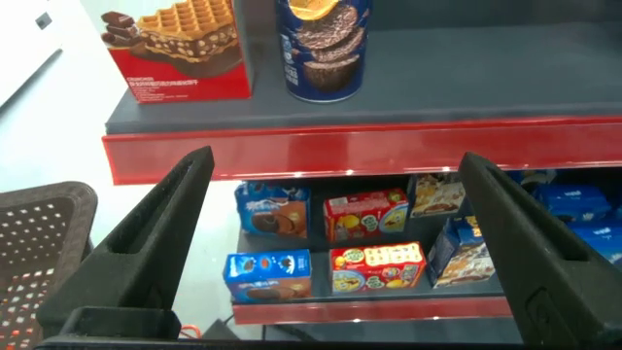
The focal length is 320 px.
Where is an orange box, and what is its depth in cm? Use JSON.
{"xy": [372, 267], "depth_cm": 45.9}
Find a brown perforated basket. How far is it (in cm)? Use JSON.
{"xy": [46, 212], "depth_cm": 25.7}
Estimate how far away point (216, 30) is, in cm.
20.2
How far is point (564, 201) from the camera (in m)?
0.467
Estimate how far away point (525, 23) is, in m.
0.306
